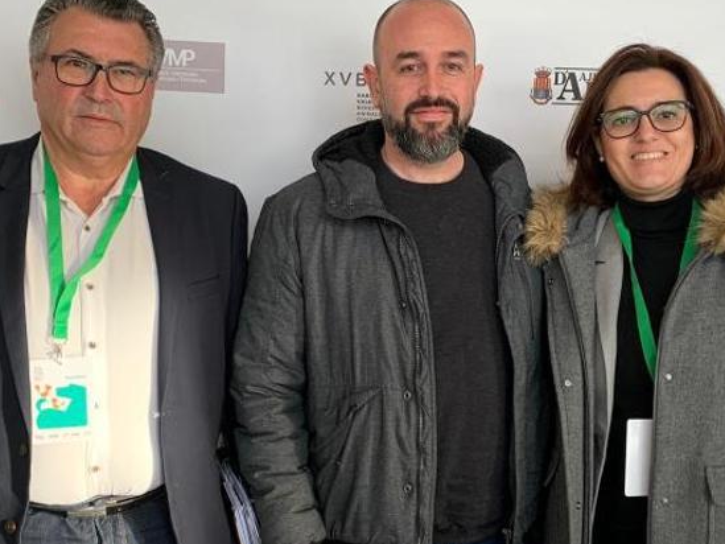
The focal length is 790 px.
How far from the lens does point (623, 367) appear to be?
4.99 feet

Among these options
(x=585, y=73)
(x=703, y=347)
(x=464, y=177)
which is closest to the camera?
(x=703, y=347)

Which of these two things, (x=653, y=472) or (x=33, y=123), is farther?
(x=33, y=123)

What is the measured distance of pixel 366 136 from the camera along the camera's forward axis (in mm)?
1810

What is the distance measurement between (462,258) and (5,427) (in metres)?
0.95

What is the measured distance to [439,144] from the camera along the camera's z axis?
65.1 inches

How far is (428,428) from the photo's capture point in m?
1.56

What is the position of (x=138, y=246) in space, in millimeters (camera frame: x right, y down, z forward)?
(-459, -53, 1635)

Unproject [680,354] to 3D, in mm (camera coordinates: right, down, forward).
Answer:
(592, 154, 1451)

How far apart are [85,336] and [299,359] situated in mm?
424

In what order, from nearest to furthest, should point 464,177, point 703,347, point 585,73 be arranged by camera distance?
point 703,347 < point 464,177 < point 585,73

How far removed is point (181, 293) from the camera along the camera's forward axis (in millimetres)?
1622

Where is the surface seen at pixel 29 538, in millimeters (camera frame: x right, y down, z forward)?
(-641, 514, 1544)

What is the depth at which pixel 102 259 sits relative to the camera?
5.24 feet

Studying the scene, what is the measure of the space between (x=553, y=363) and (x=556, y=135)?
3.11 ft

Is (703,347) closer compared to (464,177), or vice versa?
(703,347)

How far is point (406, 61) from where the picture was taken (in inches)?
66.8

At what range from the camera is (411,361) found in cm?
158

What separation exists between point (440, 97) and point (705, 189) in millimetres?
572

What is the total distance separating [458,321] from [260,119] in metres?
0.97

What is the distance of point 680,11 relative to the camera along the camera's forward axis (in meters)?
2.19

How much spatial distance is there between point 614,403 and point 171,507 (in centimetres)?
90

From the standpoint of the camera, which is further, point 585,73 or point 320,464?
point 585,73
